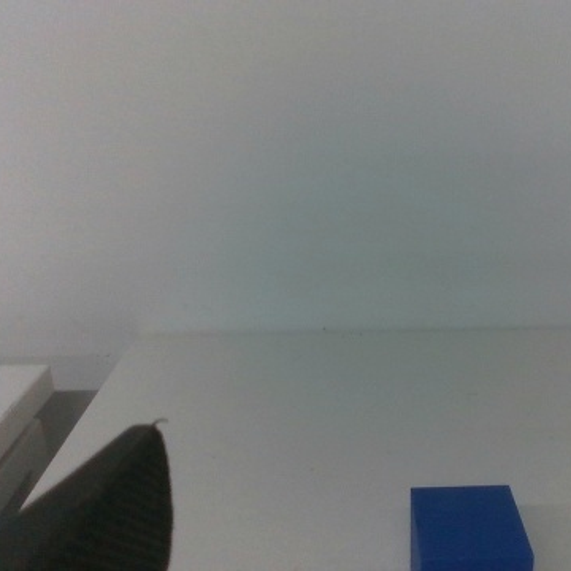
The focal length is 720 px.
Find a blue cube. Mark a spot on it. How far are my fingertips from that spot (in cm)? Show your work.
Where the fingertips would meet: pixel (386, 473), depth ≈ 11.9 cm
Blue cube: pixel (470, 538), depth ≈ 33.0 cm
Ahead = object depth − fingertip depth = 33.0 − 11.9 = 21.1 cm
Right of the fingertips ≈ 4.5 cm
Down from the fingertips ≈ 8.5 cm
Distance = √(ahead² + right² + down²) = √(21.1² + 4.5² + 8.5²) = 23.2 cm
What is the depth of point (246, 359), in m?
0.612
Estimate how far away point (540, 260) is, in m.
0.630
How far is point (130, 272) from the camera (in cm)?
63.7
